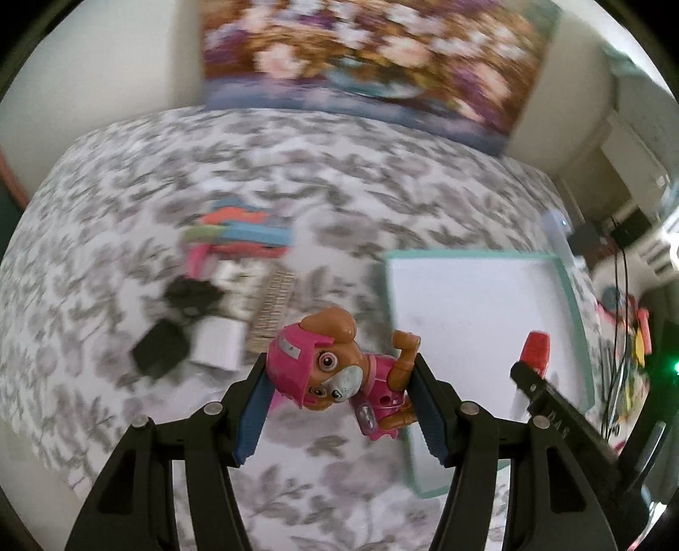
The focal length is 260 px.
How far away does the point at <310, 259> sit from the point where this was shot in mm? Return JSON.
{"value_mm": 263}

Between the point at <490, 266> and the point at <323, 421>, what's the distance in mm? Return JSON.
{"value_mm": 261}

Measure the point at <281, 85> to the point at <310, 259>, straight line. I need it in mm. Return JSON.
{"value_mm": 339}

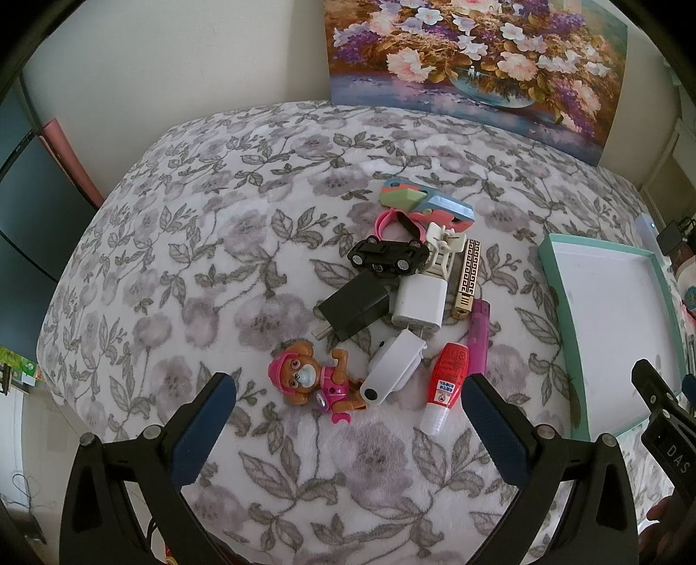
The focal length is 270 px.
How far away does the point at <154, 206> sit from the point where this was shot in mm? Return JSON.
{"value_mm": 351}

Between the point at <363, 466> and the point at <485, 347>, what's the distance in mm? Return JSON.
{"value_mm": 143}

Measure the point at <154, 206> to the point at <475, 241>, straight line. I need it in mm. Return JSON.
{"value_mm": 483}

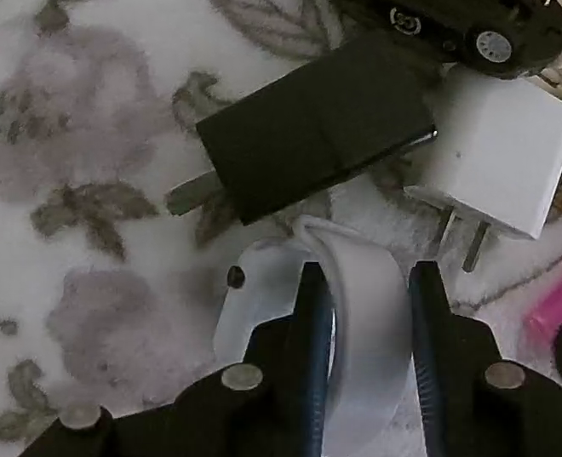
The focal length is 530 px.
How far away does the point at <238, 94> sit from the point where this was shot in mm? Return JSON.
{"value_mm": 151}

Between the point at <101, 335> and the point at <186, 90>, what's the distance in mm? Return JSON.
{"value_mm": 77}

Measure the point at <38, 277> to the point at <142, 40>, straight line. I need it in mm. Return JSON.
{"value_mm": 78}

